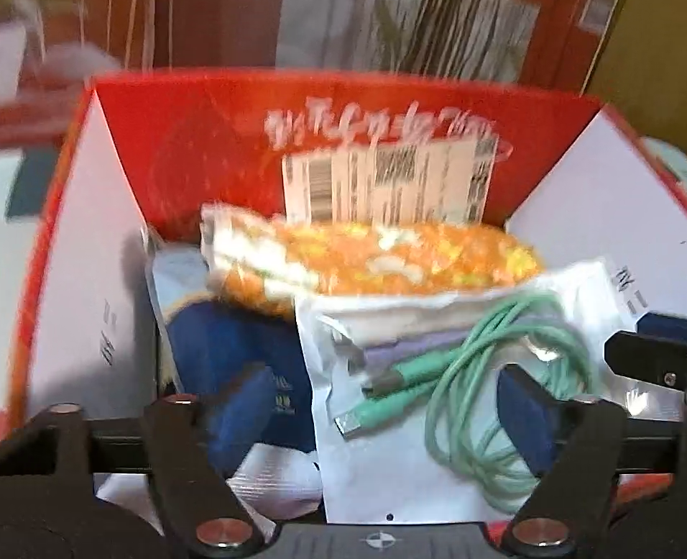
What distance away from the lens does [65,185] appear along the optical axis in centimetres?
17.7

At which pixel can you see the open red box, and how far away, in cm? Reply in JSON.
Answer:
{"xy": [191, 135], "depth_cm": 25.3}

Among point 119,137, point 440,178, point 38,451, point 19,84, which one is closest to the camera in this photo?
point 38,451

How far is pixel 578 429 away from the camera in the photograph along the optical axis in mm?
86

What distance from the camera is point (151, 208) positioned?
0.280m

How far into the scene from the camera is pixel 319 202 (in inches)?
11.85

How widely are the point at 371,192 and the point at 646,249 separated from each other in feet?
0.522

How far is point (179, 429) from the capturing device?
0.089 metres

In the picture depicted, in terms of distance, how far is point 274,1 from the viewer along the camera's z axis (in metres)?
0.446

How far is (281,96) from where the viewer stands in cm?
24.9

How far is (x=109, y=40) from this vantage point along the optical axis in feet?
1.413

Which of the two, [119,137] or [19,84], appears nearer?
[119,137]

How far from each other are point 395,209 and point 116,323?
17.7 cm

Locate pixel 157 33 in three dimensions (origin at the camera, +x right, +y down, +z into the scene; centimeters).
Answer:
(-18.0, -22.7, 44.1)

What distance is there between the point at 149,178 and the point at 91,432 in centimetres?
20.4

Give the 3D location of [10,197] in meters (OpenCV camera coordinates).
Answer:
(-0.246, -0.055, 0.331)

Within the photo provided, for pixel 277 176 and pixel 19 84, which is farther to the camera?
pixel 19 84

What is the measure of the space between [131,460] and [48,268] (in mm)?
93

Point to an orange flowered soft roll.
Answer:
[378,265]
